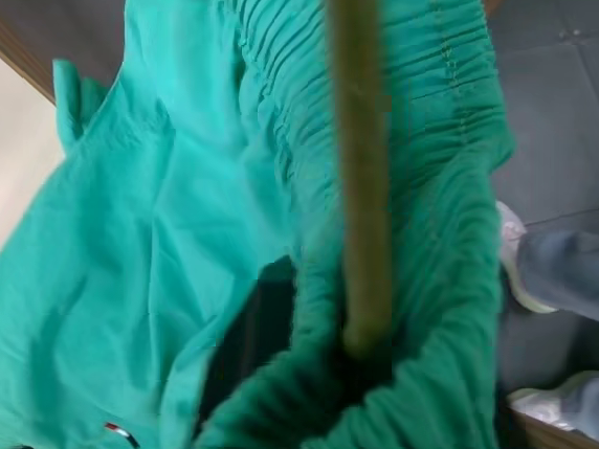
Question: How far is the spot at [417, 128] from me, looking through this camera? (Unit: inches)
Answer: 3.2

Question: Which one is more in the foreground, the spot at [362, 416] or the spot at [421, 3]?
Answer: spot at [362, 416]

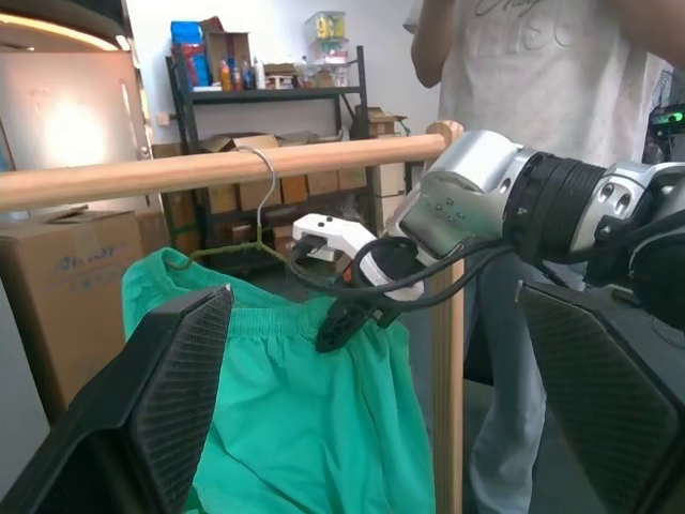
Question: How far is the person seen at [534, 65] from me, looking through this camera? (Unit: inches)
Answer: 27.9

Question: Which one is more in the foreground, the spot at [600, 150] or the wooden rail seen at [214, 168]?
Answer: wooden rail seen at [214, 168]

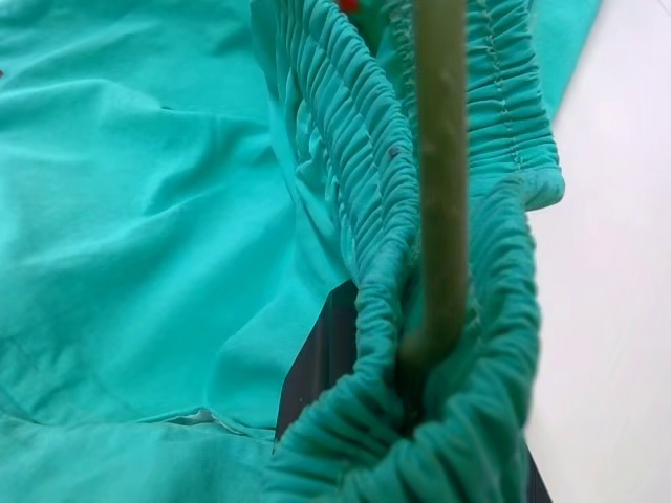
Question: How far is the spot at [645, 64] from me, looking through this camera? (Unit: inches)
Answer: 8.7

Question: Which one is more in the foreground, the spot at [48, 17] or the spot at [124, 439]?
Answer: spot at [124, 439]

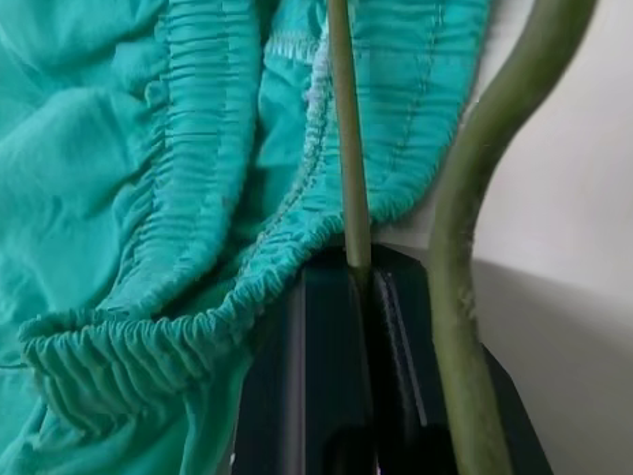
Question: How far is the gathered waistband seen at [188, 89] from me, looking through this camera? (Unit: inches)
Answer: 3.9

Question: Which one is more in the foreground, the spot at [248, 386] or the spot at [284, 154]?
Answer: spot at [248, 386]

